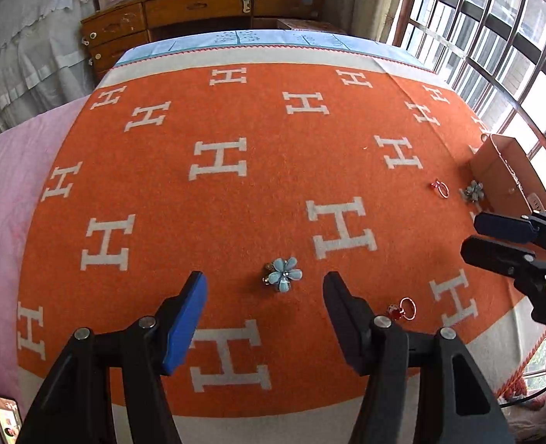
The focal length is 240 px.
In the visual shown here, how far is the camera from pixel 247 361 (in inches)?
4.78

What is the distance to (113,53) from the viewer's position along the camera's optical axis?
0.758m

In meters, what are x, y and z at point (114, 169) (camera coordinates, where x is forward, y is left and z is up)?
(0.180, 0.145, 0.046)

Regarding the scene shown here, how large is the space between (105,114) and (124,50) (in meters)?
1.037

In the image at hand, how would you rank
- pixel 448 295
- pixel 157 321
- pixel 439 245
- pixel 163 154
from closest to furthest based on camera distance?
pixel 157 321
pixel 448 295
pixel 439 245
pixel 163 154

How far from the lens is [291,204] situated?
0.569ft

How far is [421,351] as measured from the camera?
65 millimetres

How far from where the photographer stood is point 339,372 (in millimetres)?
120

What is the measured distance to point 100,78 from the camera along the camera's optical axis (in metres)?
0.851

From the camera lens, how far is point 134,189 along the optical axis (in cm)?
17.1

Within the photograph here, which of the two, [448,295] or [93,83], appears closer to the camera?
[448,295]

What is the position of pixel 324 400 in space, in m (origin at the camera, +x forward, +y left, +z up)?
(0.111, -0.032, -0.108)

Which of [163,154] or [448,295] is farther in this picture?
[163,154]

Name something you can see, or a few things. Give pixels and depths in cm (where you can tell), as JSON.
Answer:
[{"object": "blue flower brooch", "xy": [283, 274], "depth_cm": 13.7}, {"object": "wooden dresser", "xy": [203, 6]}, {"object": "phone", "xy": [6, 420]}, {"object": "orange blanket", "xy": [234, 207], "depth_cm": 16.9}, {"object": "red stone", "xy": [399, 312], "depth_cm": 13.0}]

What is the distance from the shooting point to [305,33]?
383 millimetres

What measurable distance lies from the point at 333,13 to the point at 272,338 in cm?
124.0

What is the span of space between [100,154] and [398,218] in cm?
28.5

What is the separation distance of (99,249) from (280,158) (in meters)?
0.164
